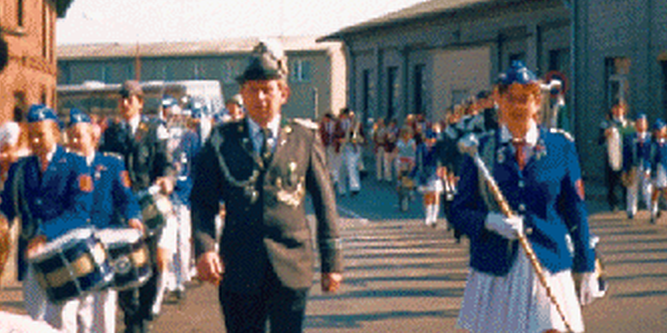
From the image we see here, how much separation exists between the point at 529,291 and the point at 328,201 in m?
1.09

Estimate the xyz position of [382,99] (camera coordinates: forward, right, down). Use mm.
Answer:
(57997, 2049, -2793)

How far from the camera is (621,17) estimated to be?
3643 centimetres

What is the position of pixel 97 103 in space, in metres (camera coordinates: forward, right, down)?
(68.70, -11.32, -3.03)

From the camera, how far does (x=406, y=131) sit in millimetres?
32746

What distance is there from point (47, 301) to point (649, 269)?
9713 millimetres

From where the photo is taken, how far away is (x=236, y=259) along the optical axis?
6.64m

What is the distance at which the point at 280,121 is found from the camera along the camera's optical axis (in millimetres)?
6882

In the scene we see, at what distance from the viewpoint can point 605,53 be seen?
1463 inches

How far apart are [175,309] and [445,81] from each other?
3809cm

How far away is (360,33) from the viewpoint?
59.7 meters

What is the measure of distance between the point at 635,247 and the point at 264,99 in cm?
1390

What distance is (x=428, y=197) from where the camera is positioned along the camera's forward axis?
26.3m

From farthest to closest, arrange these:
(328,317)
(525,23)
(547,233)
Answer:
(525,23) > (328,317) > (547,233)

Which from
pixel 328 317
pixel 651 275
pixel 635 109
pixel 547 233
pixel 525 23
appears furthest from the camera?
pixel 525 23

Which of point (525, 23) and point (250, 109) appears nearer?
point (250, 109)

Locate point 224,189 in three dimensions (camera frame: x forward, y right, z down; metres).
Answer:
(6.75, -0.52, 0.11)

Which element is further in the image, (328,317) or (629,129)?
(629,129)

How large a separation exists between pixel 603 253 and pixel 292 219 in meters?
13.0

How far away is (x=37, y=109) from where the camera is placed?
901 centimetres

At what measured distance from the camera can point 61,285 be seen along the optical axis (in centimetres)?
741

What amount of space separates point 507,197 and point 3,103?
40474 mm

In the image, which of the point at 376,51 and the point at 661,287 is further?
the point at 376,51
